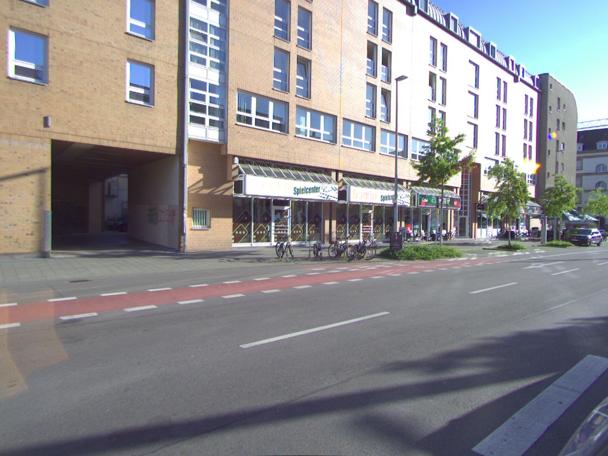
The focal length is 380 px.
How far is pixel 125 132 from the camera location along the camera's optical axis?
15.7 meters

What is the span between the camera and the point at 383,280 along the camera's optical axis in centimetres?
1050

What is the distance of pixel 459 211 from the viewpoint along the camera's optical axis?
37.1m

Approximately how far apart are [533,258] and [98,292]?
18648mm

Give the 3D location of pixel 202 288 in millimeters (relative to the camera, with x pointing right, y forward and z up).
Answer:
(-2399, 8944, -1389)

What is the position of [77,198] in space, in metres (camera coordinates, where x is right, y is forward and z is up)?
(-17.37, 28.78, 2.16)

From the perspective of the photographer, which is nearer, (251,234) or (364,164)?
(251,234)

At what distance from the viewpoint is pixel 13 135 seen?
13258 mm

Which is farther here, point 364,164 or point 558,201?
point 558,201

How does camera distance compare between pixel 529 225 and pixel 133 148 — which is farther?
pixel 529 225

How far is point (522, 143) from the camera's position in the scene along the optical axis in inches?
1691

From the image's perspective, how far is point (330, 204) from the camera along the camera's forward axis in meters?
24.5

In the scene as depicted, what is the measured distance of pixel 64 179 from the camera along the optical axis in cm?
2828

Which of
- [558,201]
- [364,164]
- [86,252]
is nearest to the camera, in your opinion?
[86,252]

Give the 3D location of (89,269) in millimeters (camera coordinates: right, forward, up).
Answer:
(-6690, 11738, -1241)

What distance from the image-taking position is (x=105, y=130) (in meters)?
15.2

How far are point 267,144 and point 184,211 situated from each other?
5844 mm

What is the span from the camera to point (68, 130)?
47.1 feet

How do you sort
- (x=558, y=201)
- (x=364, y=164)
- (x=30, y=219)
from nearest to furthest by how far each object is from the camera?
1. (x=30, y=219)
2. (x=364, y=164)
3. (x=558, y=201)

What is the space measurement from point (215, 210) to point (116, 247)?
482 cm

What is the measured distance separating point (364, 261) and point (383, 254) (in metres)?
2.61

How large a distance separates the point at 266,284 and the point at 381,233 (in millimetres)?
19952

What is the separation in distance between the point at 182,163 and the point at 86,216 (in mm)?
16506
